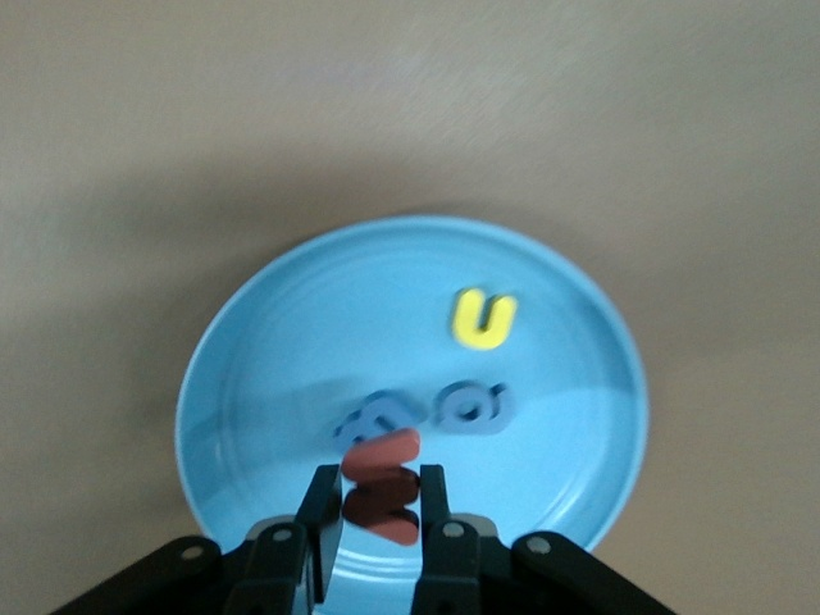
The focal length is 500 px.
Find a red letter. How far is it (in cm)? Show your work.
Position in the image: (381, 484)
Edges: (378, 536), (381, 438)
Size in pixels = √((381 - 378)² + (536 - 438)²) = 98 px
Actual size ≈ 2.8 cm
Depth = focal length · actual size / size in pixels = 500 · 2.8 / 98 = 14.3 cm
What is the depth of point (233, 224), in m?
0.199
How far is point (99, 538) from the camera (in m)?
0.238
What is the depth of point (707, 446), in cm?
24.3
